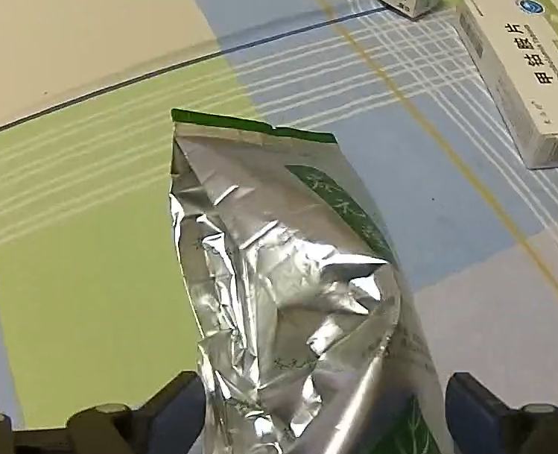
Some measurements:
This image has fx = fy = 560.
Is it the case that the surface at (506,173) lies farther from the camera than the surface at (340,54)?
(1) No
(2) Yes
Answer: (1)
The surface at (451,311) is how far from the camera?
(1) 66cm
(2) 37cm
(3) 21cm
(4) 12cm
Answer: (3)
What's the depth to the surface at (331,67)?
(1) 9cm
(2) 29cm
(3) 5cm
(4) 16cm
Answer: (2)
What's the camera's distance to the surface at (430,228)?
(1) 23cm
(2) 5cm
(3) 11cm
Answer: (1)
